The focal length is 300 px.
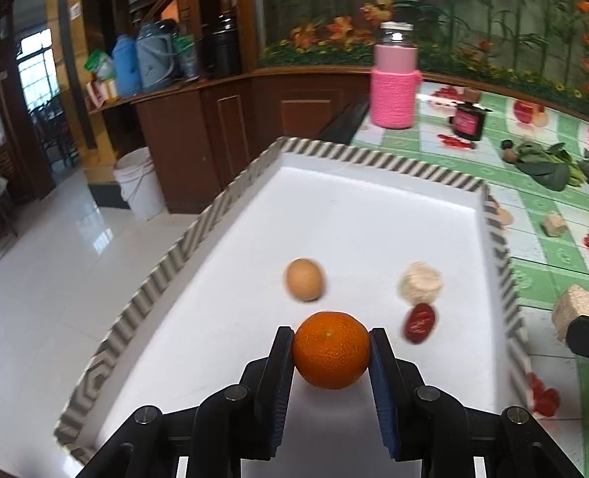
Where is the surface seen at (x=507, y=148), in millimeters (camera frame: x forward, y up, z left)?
(366, 150, -321)

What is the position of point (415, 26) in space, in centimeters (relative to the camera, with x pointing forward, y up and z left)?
(98.9, 94.0, -47.9)

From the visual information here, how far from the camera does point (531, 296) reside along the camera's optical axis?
0.19m

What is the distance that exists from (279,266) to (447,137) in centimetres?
39.6

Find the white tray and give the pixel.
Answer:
[373, 201]

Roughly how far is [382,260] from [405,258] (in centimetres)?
2.0

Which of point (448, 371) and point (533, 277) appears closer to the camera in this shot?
point (448, 371)

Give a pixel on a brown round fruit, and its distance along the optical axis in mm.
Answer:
[304, 279], 187 mm

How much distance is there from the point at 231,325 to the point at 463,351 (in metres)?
0.15

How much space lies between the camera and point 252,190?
27.9 centimetres

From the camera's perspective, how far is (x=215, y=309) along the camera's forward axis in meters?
0.19

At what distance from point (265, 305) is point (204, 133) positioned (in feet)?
4.30

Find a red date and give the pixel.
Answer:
[419,321]

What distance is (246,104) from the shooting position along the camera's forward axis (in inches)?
52.48

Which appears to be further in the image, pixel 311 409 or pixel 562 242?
pixel 562 242

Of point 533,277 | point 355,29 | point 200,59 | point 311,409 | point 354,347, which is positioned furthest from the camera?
point 200,59

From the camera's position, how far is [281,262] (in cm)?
22.5

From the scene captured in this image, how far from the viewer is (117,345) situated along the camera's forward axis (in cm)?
13.8

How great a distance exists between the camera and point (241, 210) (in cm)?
26.7

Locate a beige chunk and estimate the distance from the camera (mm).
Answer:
(420, 280), 187 mm

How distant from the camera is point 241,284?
0.21 m
